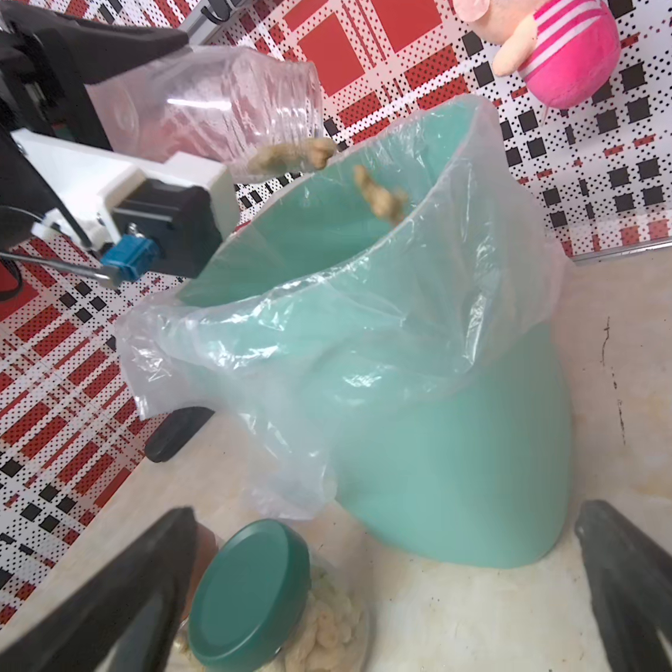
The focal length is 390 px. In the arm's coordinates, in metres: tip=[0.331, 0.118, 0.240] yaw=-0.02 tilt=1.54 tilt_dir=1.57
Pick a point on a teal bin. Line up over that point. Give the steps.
Teal bin: at (457, 455)
Spot straight below the gripper: below the picture
Offset right in the picture ~ 0.001 m
Offset up in the picture ~ 0.092 m
Picture right, in the arm's axes = (cos(yaw), sin(yaw)) = (cos(-0.02), sin(-0.02)) = (1.000, -0.020)
Picture up, in the arm's axes = (-sin(yaw), cos(yaw)) = (0.020, 1.000)
Move = offset right * picture right + offset up * picture up = 0.001 * (1.000, -0.020) + 0.092 * (0.020, 1.000) = (0.003, 0.092) m
Target = tip + move = (0.331, 0.118) + (0.003, 0.092) = (0.334, 0.210) m
Length of the move = sqrt(0.003**2 + 0.092**2) = 0.092 m
Lined up to begin with (within 0.02 m)? 0.092 >= 0.02, so no
